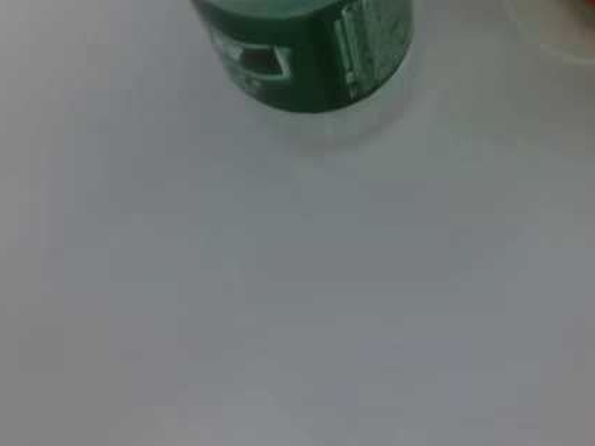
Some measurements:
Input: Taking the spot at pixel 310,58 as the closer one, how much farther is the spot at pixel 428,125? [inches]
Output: 2.0 in
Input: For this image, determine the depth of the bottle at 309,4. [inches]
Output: 7.8 in
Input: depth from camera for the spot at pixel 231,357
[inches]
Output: 10.0 in
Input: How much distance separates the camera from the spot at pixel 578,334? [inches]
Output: 9.4 in
